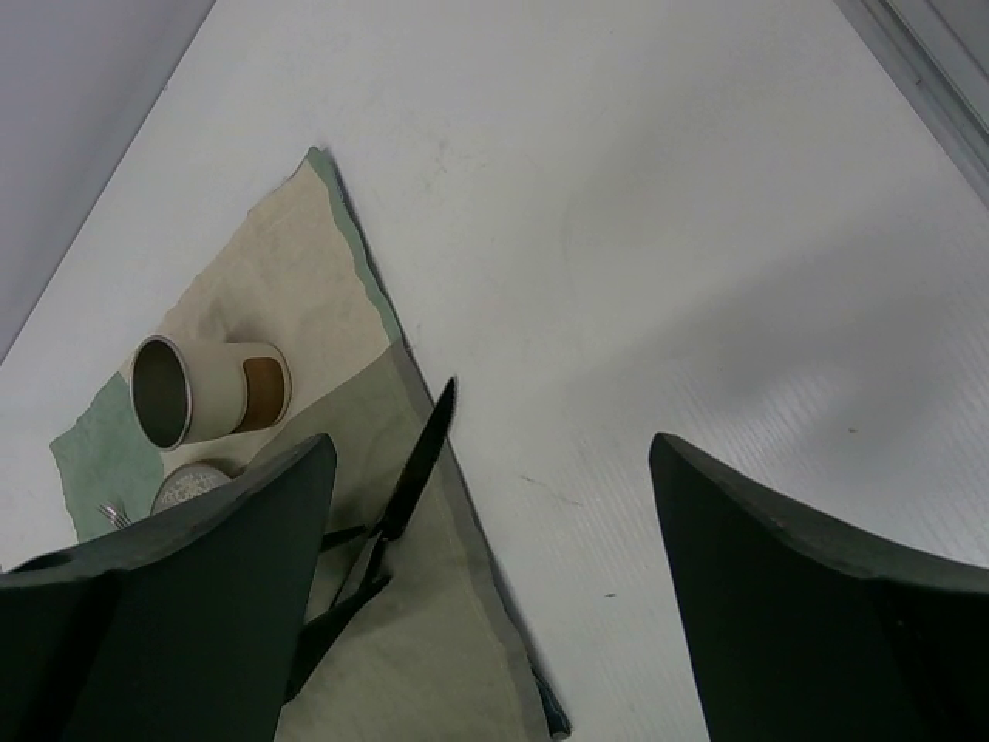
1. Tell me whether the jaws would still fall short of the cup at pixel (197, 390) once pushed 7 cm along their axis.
Yep.
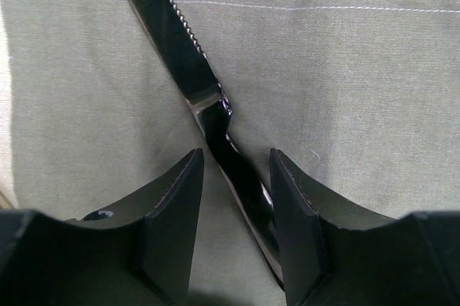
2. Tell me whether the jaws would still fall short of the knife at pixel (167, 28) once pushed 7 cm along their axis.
Nope.
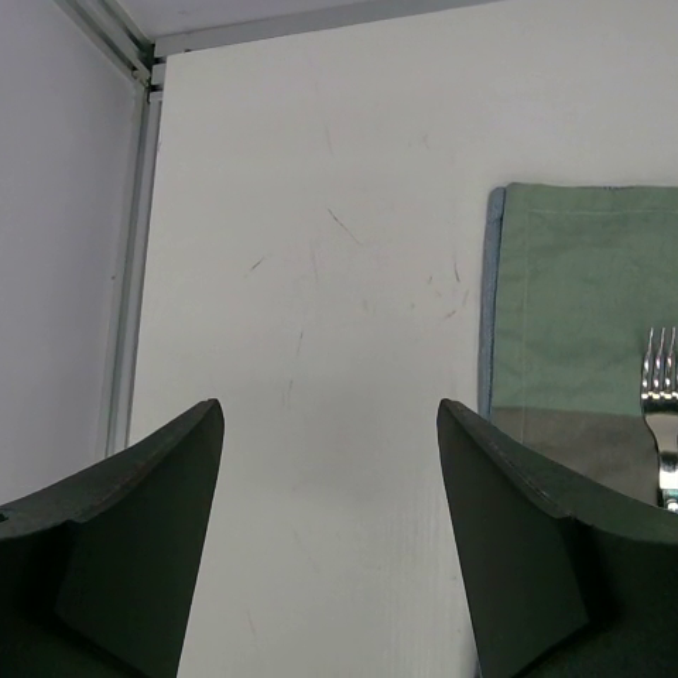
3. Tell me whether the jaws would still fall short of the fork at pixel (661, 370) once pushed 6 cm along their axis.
Yep.
